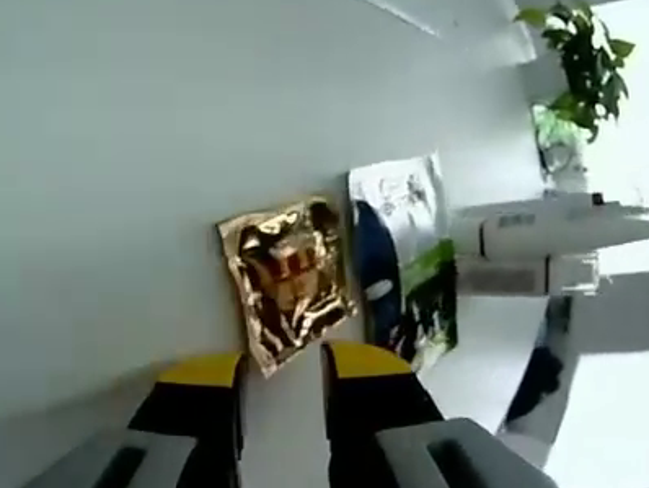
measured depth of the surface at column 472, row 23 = 381 mm
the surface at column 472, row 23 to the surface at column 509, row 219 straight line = 341 mm
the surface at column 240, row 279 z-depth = 119 mm
